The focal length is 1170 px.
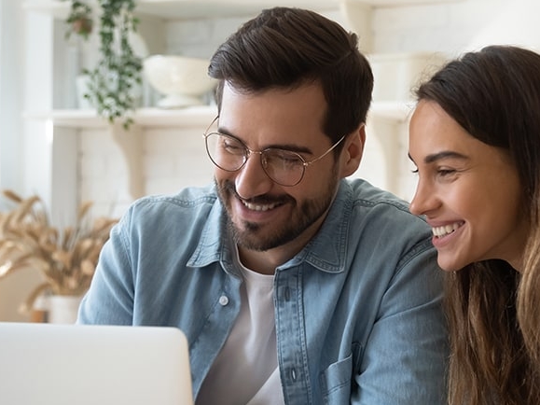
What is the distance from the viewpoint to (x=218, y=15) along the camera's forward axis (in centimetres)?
336

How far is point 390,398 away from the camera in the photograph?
151 cm

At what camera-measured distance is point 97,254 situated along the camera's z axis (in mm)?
3076

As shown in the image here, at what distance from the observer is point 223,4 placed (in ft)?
10.5

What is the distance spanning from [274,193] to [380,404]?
326 mm

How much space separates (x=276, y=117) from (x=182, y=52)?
1882 mm

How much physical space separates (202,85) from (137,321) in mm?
1531

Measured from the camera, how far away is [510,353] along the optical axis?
4.96ft

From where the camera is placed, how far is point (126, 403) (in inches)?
42.0

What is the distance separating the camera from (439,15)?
3102 mm

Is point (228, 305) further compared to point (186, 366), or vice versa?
point (228, 305)

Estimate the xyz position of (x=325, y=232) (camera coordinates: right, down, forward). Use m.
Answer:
(0.08, 0.04, 1.69)

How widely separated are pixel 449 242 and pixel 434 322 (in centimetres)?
19

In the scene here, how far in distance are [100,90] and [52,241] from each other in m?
0.49

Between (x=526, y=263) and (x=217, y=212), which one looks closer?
(x=526, y=263)

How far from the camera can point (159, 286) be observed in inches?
67.9

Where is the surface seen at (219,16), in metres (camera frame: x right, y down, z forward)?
(-0.14, -0.53, 3.37)

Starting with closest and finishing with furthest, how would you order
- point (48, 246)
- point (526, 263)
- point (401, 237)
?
point (526, 263)
point (401, 237)
point (48, 246)

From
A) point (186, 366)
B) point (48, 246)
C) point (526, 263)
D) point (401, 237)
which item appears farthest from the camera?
point (48, 246)

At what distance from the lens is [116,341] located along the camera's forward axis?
1065 mm

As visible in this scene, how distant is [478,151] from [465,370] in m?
0.29

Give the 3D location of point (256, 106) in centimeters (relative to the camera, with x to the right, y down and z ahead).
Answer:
(-2, -13, 160)
